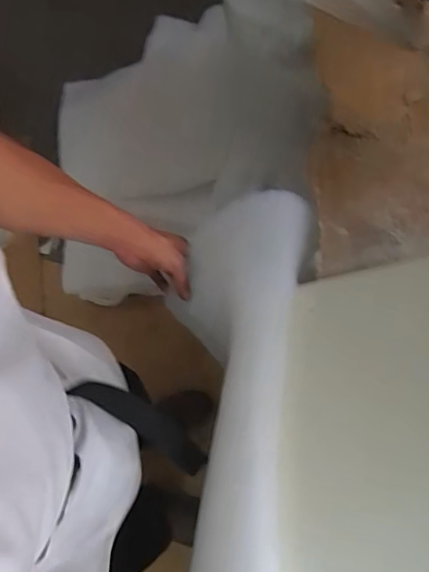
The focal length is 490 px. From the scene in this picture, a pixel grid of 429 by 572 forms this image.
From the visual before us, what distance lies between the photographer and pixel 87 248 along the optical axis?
4.849 ft

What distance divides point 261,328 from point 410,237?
0.700 feet

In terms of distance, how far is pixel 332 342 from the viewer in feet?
1.881

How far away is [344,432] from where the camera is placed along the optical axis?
541 millimetres

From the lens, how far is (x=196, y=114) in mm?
1420

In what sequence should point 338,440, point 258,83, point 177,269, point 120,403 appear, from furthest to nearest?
point 258,83, point 177,269, point 338,440, point 120,403

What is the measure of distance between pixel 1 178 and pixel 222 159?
92.4 centimetres

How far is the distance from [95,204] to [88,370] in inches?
7.79

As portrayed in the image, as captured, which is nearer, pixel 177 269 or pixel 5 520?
pixel 5 520

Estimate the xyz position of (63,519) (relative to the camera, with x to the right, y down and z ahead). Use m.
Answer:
(-0.126, 0.197, 0.408)

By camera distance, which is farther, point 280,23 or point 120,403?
point 280,23

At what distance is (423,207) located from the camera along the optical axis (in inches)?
22.56

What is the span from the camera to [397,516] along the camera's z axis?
0.468 m

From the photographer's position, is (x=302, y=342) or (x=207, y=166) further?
(x=207, y=166)

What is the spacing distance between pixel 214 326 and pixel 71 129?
1.290 m

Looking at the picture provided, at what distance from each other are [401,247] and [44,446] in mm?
432

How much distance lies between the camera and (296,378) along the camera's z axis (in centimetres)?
58.9

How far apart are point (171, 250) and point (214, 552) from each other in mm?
367

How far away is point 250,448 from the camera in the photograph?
581 millimetres

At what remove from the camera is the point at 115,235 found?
0.613m

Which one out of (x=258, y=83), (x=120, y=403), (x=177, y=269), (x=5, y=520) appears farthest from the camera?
(x=258, y=83)

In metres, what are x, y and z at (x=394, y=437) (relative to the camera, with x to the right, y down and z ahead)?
(0.202, 0.170, 0.510)

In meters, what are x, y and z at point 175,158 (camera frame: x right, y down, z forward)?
(-0.103, -0.364, 1.548)
